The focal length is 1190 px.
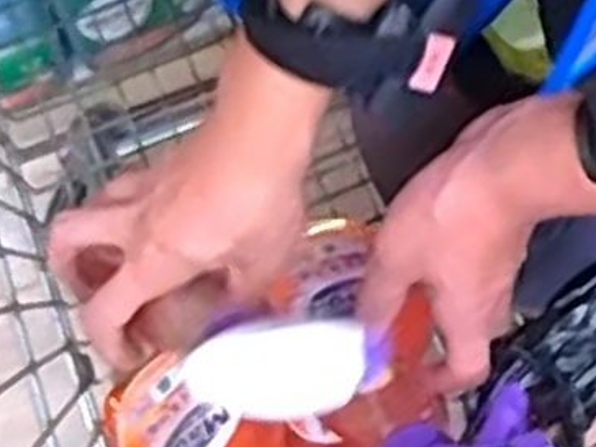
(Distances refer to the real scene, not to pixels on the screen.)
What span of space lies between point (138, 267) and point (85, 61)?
1.900ft

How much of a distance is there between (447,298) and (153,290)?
14.0 cm

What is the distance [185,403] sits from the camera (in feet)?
2.19

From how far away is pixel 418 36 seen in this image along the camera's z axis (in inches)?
19.13

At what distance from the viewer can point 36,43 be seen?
1.04 m

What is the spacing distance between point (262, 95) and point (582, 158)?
13.3cm

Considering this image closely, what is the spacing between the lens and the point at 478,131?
53.0 centimetres

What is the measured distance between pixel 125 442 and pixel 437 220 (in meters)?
0.25

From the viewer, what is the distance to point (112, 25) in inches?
42.82

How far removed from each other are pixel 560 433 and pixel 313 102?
0.32 metres

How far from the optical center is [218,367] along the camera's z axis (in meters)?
0.51

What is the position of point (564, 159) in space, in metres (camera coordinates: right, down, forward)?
(0.109, -0.026, 0.487)

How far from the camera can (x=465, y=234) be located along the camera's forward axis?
0.54m

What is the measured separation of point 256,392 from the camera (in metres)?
0.51

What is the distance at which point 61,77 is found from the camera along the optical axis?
112.2 cm

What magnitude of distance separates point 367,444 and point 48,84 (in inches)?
24.37

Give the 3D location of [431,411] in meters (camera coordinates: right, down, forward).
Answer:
(0.066, 0.093, 0.590)

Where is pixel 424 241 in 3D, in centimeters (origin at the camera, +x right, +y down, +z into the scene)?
(5.8, 0.8, 54.4)
